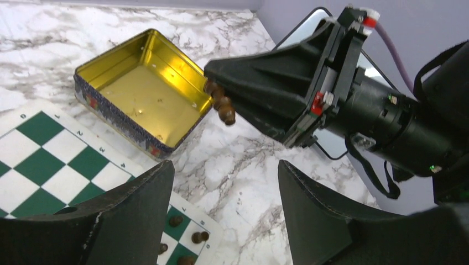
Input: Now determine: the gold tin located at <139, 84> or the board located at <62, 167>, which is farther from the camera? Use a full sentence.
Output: Of the gold tin located at <139, 84> and the board located at <62, 167>, the one with the larger depth is the gold tin.
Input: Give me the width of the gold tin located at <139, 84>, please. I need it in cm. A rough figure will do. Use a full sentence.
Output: The gold tin located at <139, 84> has a width of 18 centimeters.
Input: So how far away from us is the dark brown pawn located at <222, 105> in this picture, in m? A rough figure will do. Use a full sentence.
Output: From where the picture was taken, the dark brown pawn located at <222, 105> is about 0.18 meters away.
